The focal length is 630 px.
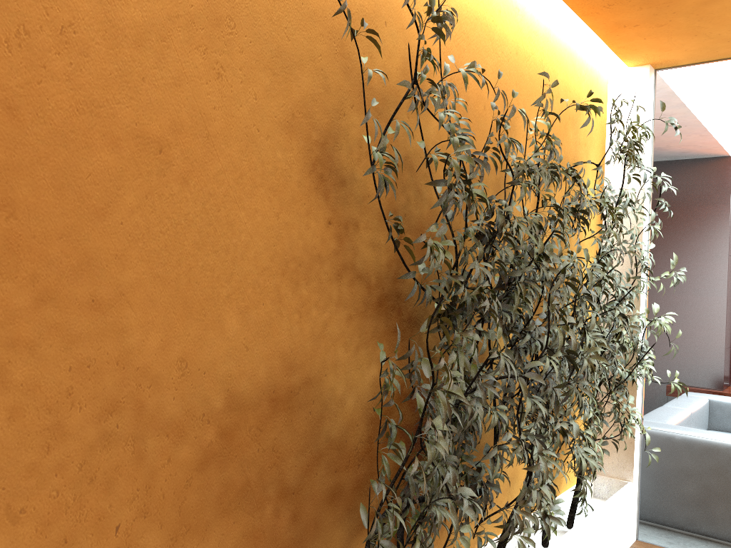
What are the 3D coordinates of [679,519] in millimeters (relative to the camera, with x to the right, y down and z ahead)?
(2067, 1612, 4161)

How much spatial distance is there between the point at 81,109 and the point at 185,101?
10.7 inches

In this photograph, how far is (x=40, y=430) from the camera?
4.25 feet

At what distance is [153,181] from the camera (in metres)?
1.49

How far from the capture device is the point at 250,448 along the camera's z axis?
1.75 m

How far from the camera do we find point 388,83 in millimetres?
2207

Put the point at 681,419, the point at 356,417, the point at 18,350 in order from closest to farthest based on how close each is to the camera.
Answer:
the point at 18,350 < the point at 356,417 < the point at 681,419

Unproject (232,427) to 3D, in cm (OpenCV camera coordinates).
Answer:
(-36, 41, 170)

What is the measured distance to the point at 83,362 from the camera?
1365mm

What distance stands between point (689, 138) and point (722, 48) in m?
2.33

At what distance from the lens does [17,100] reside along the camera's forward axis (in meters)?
1.24

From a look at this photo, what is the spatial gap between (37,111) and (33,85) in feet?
0.17

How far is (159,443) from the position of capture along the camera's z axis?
1.52 meters

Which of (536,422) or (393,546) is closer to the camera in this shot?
(393,546)

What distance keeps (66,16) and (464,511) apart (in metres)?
1.53

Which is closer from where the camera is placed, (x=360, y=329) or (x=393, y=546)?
(x=393, y=546)

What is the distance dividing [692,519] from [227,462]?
365 centimetres

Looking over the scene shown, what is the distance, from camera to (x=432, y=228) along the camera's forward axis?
1878 millimetres

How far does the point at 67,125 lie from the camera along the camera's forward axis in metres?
1.32

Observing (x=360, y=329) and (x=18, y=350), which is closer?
(x=18, y=350)

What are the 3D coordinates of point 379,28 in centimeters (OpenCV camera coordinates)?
(5, -83, 216)

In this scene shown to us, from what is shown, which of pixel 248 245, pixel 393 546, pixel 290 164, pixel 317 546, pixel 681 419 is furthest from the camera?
pixel 681 419

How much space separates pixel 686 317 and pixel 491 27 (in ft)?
16.5
